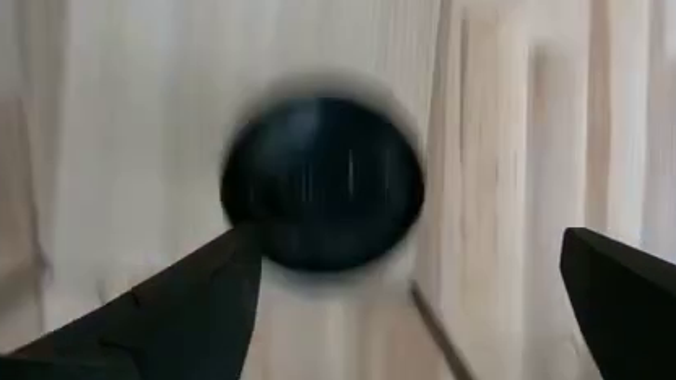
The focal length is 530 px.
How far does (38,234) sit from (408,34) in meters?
0.26

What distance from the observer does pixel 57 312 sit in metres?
0.35

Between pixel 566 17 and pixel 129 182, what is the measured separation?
293 millimetres

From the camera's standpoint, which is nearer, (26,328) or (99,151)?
(99,151)

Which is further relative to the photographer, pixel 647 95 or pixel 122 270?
pixel 647 95

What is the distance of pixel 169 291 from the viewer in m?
0.07

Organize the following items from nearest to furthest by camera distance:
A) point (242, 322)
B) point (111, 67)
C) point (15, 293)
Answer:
point (242, 322)
point (111, 67)
point (15, 293)

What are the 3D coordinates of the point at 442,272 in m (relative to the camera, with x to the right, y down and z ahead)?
(0.072, 0.055, 0.359)

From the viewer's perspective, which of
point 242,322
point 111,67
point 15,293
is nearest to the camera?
point 242,322

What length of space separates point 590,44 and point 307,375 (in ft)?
0.97

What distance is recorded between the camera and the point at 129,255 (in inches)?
11.72

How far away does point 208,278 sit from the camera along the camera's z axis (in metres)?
0.08

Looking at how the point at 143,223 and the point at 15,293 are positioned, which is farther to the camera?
the point at 15,293

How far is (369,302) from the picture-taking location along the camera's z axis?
0.36 meters

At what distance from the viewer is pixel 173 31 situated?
0.929 feet

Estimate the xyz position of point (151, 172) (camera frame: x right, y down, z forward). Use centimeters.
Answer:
(-10.0, -1.0, 29.2)

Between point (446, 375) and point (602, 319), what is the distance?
0.30 metres

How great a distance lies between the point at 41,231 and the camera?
33.8 cm

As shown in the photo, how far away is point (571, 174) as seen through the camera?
0.35 metres

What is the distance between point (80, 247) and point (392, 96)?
189 millimetres

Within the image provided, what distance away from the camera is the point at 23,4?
31.8 centimetres

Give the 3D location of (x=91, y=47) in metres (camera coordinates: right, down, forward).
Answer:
(-0.130, -0.075, 0.282)

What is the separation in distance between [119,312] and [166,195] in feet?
0.77
